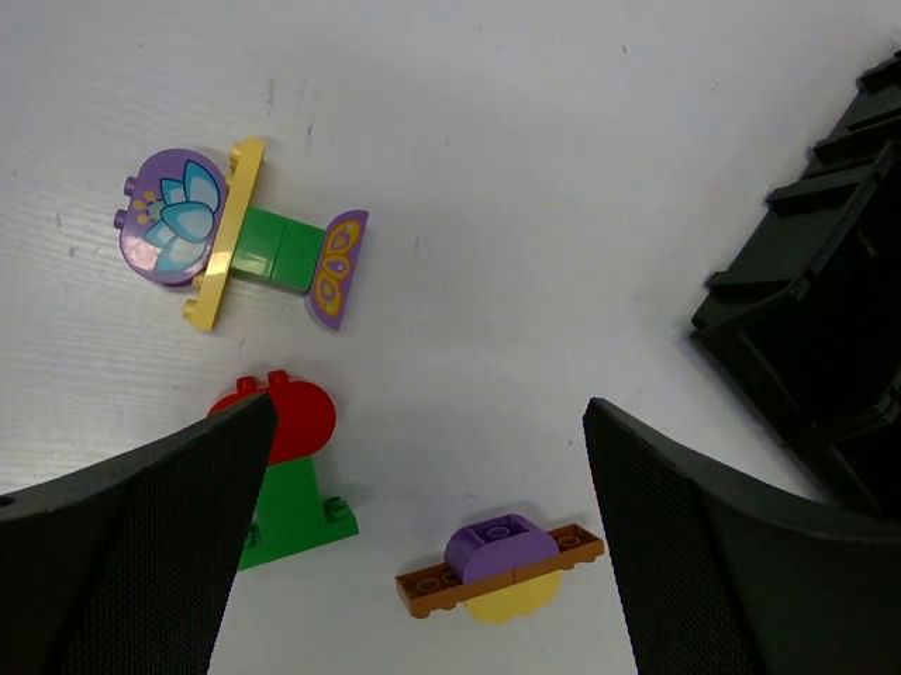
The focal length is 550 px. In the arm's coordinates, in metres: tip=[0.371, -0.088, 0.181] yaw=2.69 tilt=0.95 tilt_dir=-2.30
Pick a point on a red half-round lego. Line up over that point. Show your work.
Red half-round lego: pixel (304, 408)
Where the gripper would land: (329, 376)
Error right in the picture ≈ -0.016 m
Error up in the picture ≈ -0.015 m
Picture right, in the arm's axes = (cos(yaw), sin(yaw)) = (cos(2.69), sin(2.69)) = (-0.900, 0.436)
Picture up, in the arm's axes = (-sin(yaw), cos(yaw)) = (-0.436, -0.900)
Move = error right * picture right + error up * picture up = -0.016 * (-0.900, 0.436) + (-0.015) * (-0.436, -0.900) = (0.021, 0.007) m
Goal = tip + move = (0.371, -0.088) + (0.021, 0.007) = (0.392, -0.081) m
Length of the move = sqrt(0.021^2 + 0.007^2) = 0.022 m
Lined up to begin with (within 0.02 m)? 0.022 >= 0.02, so no
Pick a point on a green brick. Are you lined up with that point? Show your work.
Green brick: pixel (261, 235)
Where the gripper would land: (329, 376)
Error right in the picture ≈ -0.039 m
Error up in the picture ≈ 0.070 m
Picture right, in the arm's axes = (cos(yaw), sin(yaw)) = (cos(2.69), sin(2.69)) = (-0.900, 0.436)
Picture up, in the arm's axes = (-sin(yaw), cos(yaw)) = (-0.436, -0.900)
Move = error right * picture right + error up * picture up = -0.039 * (-0.900, 0.436) + 0.070 * (-0.436, -0.900) = (0.005, -0.080) m
Goal = tip + move = (0.371, -0.088) + (0.005, -0.080) = (0.376, -0.168) m
Length of the move = sqrt(0.005^2 + (-0.080)^2) = 0.080 m
Lined up (within 0.02 m)? 0.080 >= 0.02, so no
